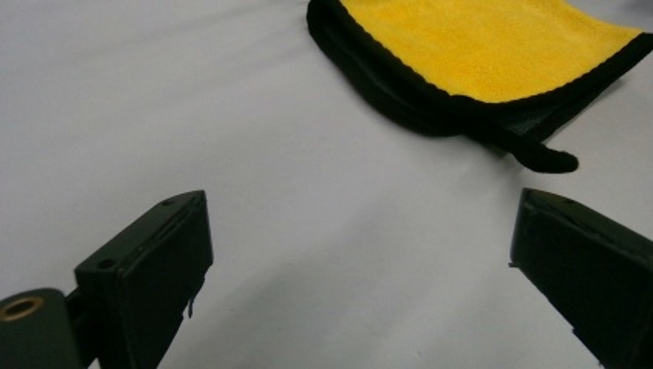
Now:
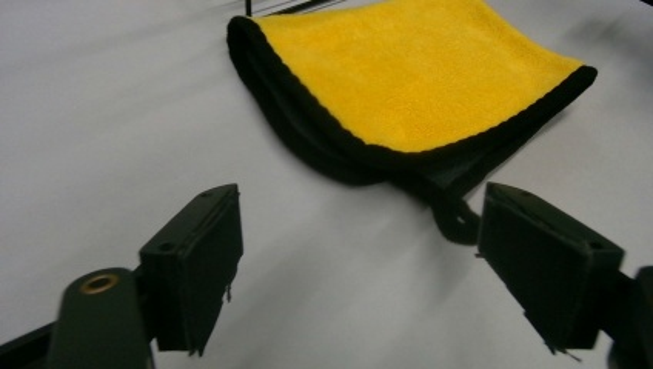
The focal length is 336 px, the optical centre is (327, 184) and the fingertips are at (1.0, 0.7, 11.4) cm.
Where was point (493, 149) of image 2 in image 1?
[560, 108]
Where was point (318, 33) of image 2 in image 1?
[387, 9]
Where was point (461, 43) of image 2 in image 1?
[518, 18]
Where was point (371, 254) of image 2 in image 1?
[456, 194]
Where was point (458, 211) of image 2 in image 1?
[539, 150]
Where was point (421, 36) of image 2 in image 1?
[480, 12]
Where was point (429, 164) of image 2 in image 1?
[505, 116]
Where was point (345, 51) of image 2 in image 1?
[414, 24]
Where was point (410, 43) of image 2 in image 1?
[471, 19]
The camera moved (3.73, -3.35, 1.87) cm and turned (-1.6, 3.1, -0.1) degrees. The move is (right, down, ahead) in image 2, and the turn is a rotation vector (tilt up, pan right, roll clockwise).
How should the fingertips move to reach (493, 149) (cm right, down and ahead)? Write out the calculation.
Same point in image 1: (560, 108)
Lens distortion: small
Corrected for the turn = (560, 108) rotated by (1.6, -3.1, 0.1) degrees = (536, 101)
Parallax in y = 101 − 149 = -48 px
Pixels from centre = 101 − 184 = -83 px
Depth = (focal length × move down − pixels from centre × move ahead) / parallax = (336 × (-3.35) − (-83) × 1.87) / (-48) = (-1125.6 − (-155.21)) / (-48) = -970.39 / (-48) = 20.2 cm
Right of the camera = (x − centre x) × depth / focal length = (493 − 327) × 20.2 / 336 = 10.0 cm
Down from the camera = (y − centre y) × depth / focal length = (149 − 184) × 20.2 / 336 = -2.1 cm
Offset = (right, down, depth) − fingertips = (10.0, -2.1, 20.2) − (1.0, 0.7, 11.4) = (9.0, -2.8, 8.8) cm
Between the fingers? no
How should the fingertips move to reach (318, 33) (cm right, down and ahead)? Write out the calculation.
Same point in image 1: (387, 9)
Lens distortion: small
Corrected for the turn = (387, 9) rotated by (1.6, -3.1, 0.1) degrees = (369, -2)
Parallax in x = 369 − 318 = 51 px
Pixels from centre = 369 − 327 = 42 px
Depth = (focal length × move right − pixels from centre × move ahead) / parallax = (336 × 3.73 − 42 × 1.87) / 51 = (1253.28 − 78.54) / 51 = 1174.74 / 51 = 23.0 cm
Right of the camera = (x − centre x) × depth / focal length = (318 − 327) × 23.0 / 336 = -0.6 cm
Down from the camera = (y − centre y) × depth / focal length = (33 − 184) × 23.0 / 336 = -10.3 cm
Offset = (right, down, depth) − fingertips = (-0.6, -10.3, 23.0) − (1.0, 0.7, 11.4) = (-1.6, -11.0, 11.6) cm
Between the fingers? no
